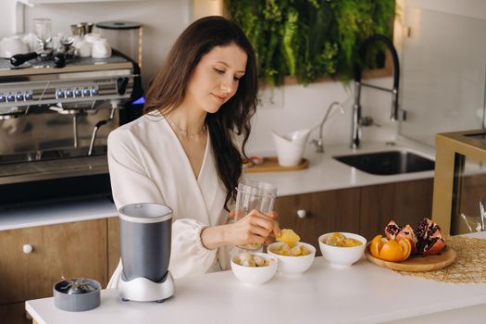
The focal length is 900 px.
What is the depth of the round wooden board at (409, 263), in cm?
266.3
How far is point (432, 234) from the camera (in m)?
2.729
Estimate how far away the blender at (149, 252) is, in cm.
235.0
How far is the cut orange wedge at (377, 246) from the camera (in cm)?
269.6
